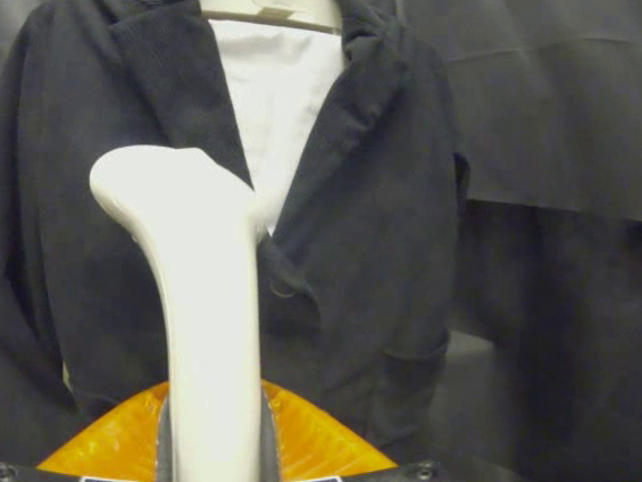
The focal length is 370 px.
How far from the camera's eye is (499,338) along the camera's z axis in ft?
2.651

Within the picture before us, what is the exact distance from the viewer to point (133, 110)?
0.639 feet

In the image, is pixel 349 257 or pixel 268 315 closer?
pixel 268 315

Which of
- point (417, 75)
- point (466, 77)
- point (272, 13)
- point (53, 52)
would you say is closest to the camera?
point (53, 52)

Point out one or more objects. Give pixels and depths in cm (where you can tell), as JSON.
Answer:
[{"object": "white garment steamer", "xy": [200, 281]}, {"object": "dark jacket", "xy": [75, 242], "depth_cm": 18.3}, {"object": "white panel", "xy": [280, 104], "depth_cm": 24.3}]

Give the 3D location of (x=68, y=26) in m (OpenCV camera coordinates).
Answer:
(-0.166, -0.183, 0.171)

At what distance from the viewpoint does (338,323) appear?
0.886 feet

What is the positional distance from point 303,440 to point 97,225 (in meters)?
0.176

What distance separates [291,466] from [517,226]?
83.2cm

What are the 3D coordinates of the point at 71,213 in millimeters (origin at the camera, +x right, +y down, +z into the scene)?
(-146, -20, 180)

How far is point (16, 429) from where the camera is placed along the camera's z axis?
18.5 cm

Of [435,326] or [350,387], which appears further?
[435,326]

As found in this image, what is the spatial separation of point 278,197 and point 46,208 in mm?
152

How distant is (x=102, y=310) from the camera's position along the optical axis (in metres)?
0.192

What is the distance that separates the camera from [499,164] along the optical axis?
0.692m

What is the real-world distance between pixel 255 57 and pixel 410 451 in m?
0.456

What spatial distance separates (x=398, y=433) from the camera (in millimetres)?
316

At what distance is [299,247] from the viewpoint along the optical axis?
0.245m
